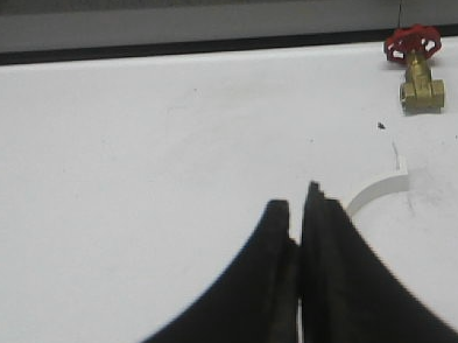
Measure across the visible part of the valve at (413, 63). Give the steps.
Real span ≈ 7.2 cm
Opposite edges: (410, 27), (419, 110)
Apparent span = √((419 − 410)² + (110 − 27)²) = 83 px
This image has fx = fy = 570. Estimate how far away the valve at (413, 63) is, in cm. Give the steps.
Distance from the camera = focal length × real span / apparent span = 570 × 7.2 / 83 = 49.4 cm
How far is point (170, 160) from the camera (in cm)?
46.4
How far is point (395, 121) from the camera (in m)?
0.482
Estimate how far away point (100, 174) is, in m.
0.458
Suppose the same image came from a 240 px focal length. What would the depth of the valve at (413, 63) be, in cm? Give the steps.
Distance from the camera = focal length × real span / apparent span = 240 × 7.2 / 83 = 20.8 cm
